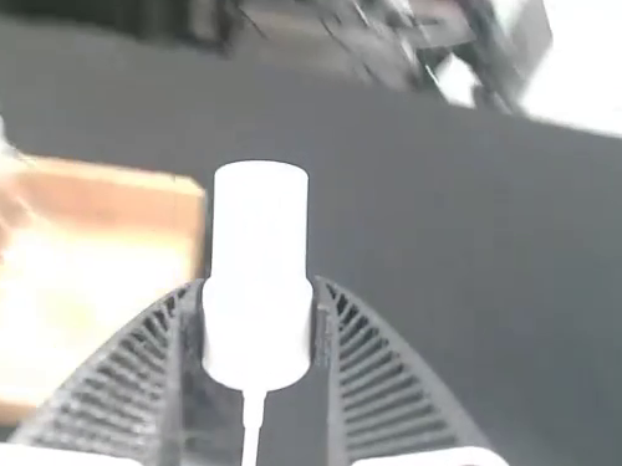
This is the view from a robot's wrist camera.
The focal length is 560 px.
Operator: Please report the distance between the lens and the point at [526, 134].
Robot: About 47.8 cm from the camera.
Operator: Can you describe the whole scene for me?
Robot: Two ribbed grey gripper fingers hold a smooth white object with a thin white cord or stem trailing from its lower end. Behind it is a dark grey surface with an orange-tan open box or tray on the left. The background is blurry, with some indistinct clutter and a bright area along the top.
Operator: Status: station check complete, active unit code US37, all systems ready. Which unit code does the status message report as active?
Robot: The active unit code is US37.
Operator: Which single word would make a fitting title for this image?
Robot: Grasp
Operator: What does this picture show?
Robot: It shows a gripper with ribbed fingers holding a white, rounded object above a dark surface beside an orange-tan box or tray.
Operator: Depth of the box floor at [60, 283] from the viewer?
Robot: The box floor at [60, 283] sits about 36.7 cm away.
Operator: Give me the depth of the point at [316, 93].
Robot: Somewhere near 48.1 cm.
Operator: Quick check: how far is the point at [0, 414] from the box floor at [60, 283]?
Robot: I get 8.6 cm.
